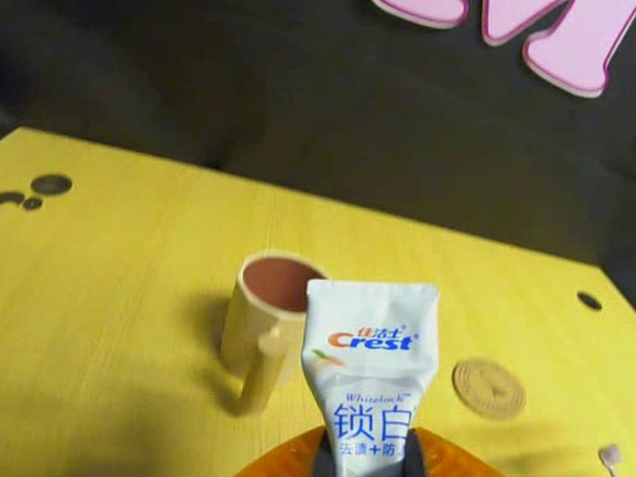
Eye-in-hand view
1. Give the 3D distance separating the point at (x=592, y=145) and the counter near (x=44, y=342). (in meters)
About 0.726 meters apart.
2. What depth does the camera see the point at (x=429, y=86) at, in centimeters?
50.1 centimeters, roughly.
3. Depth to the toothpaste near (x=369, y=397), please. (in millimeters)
Somewhere near 130 millimeters.
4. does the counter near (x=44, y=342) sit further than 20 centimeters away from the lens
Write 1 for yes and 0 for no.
1
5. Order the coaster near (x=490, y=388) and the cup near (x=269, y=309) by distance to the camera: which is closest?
The cup sits closer.
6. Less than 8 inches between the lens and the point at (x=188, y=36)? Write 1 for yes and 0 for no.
0
